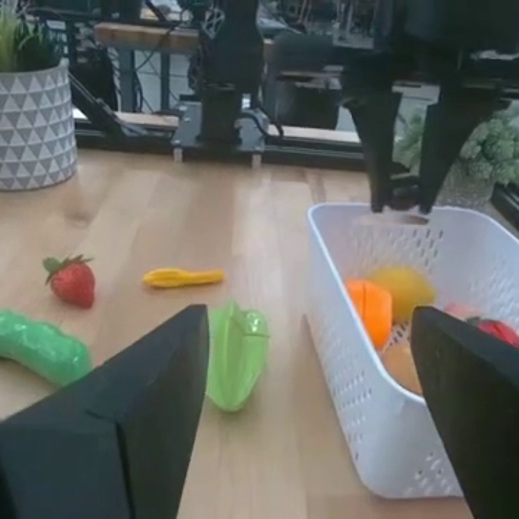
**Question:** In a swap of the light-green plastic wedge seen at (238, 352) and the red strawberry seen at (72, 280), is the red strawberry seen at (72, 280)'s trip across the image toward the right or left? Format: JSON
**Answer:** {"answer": "right"}

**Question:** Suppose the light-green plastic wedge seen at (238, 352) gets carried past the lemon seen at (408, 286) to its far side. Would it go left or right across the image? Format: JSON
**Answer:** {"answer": "right"}

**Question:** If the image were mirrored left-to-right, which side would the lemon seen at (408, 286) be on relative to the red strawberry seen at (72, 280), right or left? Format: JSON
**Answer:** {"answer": "left"}

